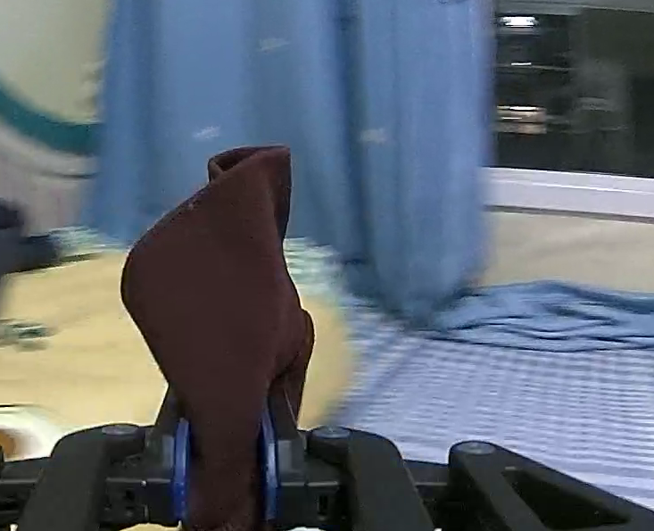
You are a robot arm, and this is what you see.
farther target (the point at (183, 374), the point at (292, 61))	The point at (292, 61)
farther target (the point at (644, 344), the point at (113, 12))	The point at (113, 12)
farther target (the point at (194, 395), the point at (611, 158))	The point at (611, 158)
